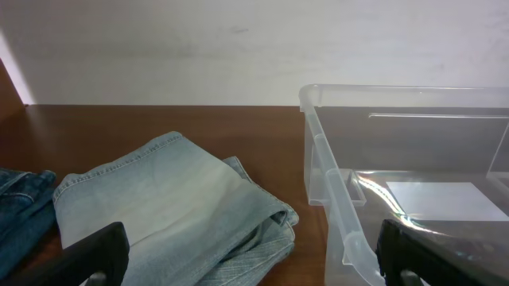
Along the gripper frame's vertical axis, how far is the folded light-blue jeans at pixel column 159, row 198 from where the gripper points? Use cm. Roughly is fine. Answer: 12 down
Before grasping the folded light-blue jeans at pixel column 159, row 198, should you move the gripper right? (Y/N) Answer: N
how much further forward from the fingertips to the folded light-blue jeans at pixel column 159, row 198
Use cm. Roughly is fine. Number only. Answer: 18
